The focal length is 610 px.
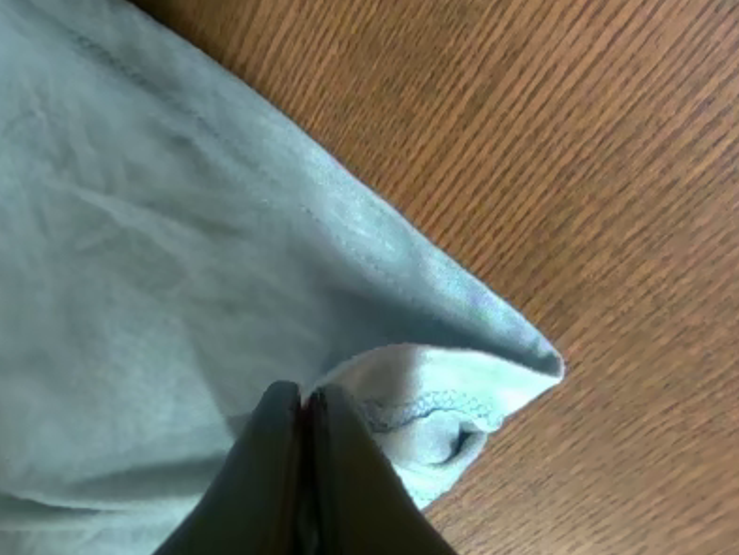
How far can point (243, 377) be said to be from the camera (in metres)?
0.185

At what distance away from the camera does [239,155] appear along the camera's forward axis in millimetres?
154

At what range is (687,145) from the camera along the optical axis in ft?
0.412

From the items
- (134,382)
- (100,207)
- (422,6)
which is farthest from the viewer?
(134,382)

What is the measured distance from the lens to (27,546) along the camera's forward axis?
0.271 meters

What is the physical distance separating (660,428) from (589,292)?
0.126ft

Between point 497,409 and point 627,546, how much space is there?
2.04 inches

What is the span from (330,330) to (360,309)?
12 mm

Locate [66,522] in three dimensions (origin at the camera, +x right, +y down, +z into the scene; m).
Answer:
(-0.133, 0.107, 0.251)

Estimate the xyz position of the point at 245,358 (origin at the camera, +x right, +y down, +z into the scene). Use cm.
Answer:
(-3.8, 2.5, 18.3)

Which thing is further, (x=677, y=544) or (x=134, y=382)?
(x=134, y=382)

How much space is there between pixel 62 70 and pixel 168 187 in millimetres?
42

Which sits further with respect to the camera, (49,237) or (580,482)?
(49,237)

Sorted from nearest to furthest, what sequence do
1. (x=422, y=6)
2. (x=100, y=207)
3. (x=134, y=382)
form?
(x=422, y=6) < (x=100, y=207) < (x=134, y=382)

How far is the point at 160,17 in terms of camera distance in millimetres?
147

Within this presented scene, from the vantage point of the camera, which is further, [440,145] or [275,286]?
[275,286]

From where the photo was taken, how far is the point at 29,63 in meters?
0.163

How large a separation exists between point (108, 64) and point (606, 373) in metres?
0.146

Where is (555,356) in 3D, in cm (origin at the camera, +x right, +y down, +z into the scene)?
(4.4, 1.9, 15.1)

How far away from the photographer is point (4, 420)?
0.238 metres

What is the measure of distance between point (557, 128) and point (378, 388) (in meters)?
0.080

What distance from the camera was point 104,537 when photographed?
24.8cm

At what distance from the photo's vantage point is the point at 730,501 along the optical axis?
15.3 cm
